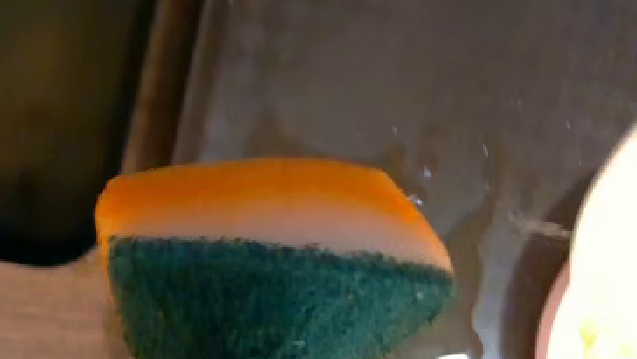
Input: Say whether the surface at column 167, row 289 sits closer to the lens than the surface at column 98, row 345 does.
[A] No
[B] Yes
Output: [B] Yes
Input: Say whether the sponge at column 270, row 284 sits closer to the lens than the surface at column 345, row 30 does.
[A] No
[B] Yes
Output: [B] Yes
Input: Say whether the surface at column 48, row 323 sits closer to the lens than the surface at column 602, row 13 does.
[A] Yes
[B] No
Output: [A] Yes
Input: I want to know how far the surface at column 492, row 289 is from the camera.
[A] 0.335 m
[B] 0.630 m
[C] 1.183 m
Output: [A] 0.335 m
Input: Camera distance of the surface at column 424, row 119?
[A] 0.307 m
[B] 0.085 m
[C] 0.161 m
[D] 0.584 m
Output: [A] 0.307 m
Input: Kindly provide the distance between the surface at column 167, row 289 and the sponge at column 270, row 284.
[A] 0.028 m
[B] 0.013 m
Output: [B] 0.013 m
